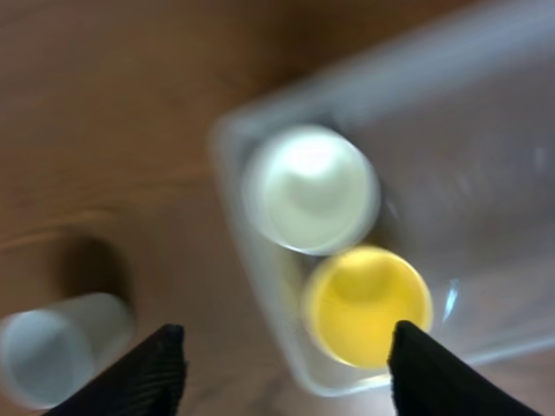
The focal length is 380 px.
Does the container located at (488,110) appear on the left or right relative to the tool tip?
right
How far in front of the end effector tip, along its axis, is the container located at (488,110)?
22.7 cm
How far vertically does the container located at (488,110) sit from the gripper's forward line, in the gripper's own frame?
up: 1.3 cm
